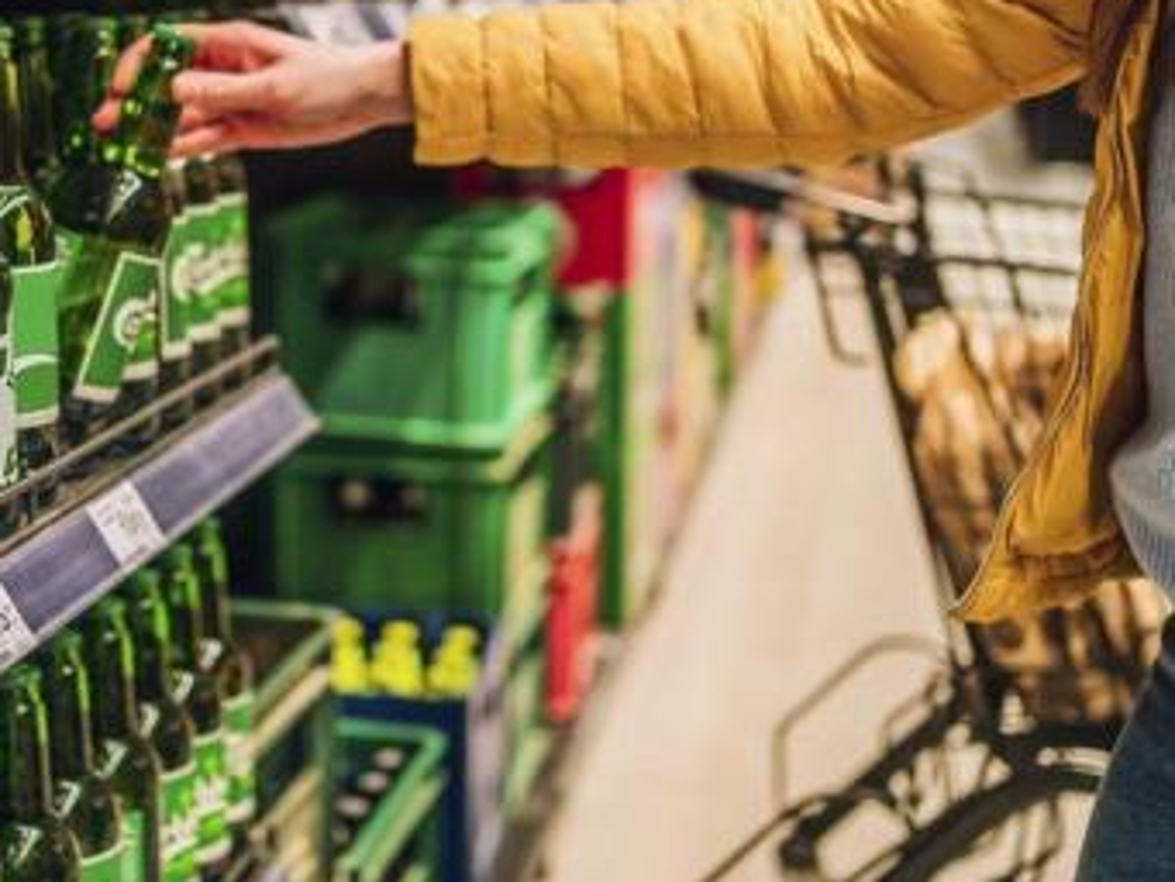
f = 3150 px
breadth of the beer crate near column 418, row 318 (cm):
25
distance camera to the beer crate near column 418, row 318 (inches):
106
